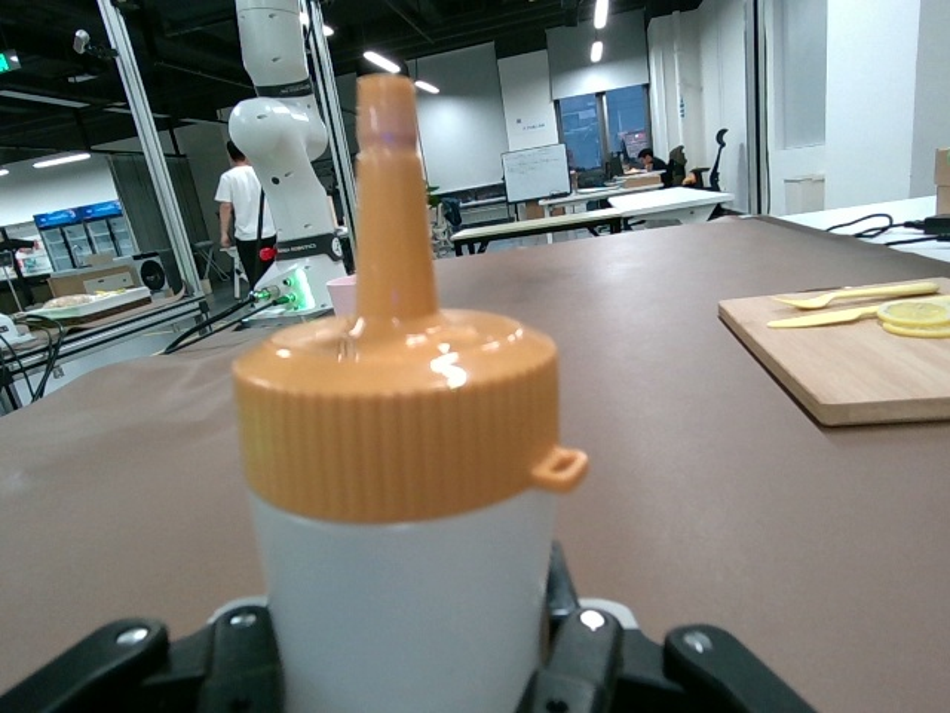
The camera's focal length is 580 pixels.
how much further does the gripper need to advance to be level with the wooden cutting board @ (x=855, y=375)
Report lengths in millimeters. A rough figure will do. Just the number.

247

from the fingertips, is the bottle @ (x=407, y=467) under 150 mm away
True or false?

True

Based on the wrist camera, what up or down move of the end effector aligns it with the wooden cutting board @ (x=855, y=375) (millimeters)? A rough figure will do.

19 up

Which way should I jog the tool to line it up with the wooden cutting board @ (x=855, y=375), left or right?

right

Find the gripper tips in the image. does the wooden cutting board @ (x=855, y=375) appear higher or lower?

Higher

